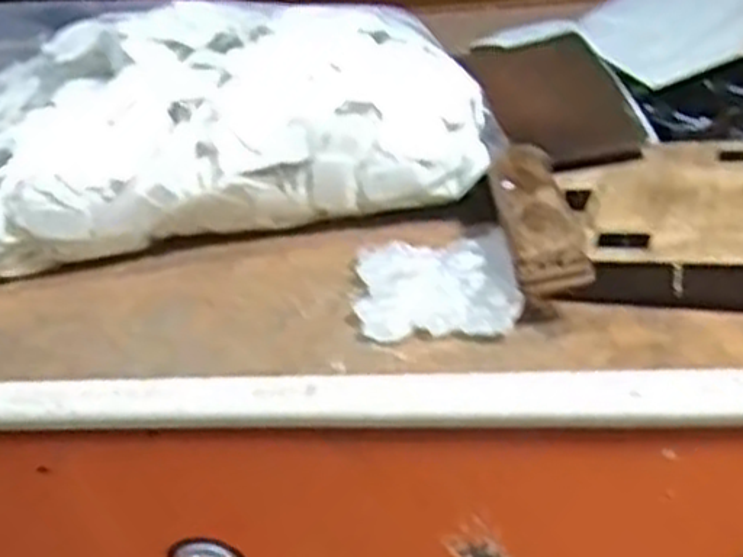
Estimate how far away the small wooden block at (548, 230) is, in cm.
47.4
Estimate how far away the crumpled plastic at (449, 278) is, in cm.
47.7
